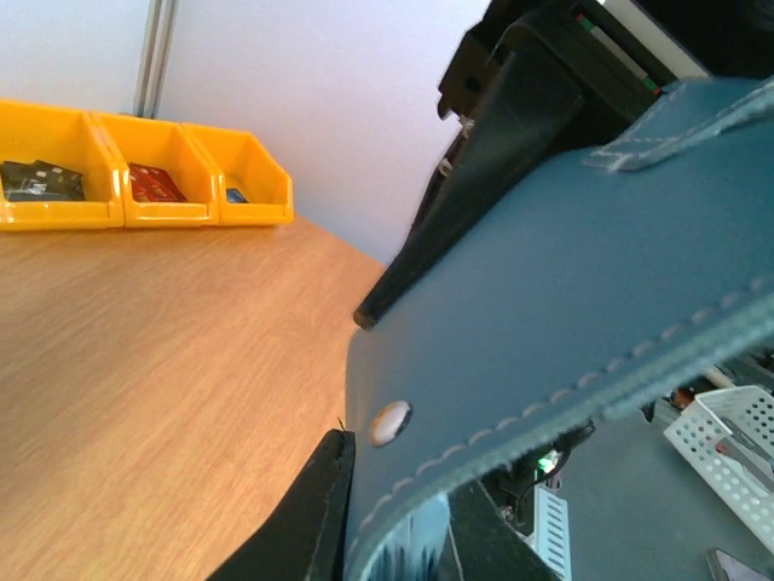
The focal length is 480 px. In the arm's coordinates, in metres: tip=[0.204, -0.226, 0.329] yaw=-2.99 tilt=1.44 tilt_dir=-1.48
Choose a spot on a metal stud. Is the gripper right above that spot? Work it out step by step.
Metal stud: at (388, 424)
Spot straight below the gripper: (386, 454)
Offset right in the picture ~ -0.006 m
Offset up in the picture ~ -0.006 m, ignoring height (the point only appears above the landing spot because of the viewpoint)
Picture right, in the arm's axes = (cos(yaw), sin(yaw)) = (cos(-2.99), sin(-2.99)) = (-0.989, -0.151)
Picture up, in the arm's axes = (-sin(yaw), cos(yaw)) = (0.151, -0.989)
Move = offset right * picture right + offset up * picture up = -0.006 * (-0.989, -0.151) + (-0.006) * (0.151, -0.989) = (0.005, 0.007) m
Goal = tip + move = (0.204, -0.226) + (0.005, 0.007) = (0.209, -0.219) m
Length of the move = sqrt(0.005**2 + 0.007**2) = 0.009 m
Lined up (within 0.02 m)? 0.009 < 0.02, so yes
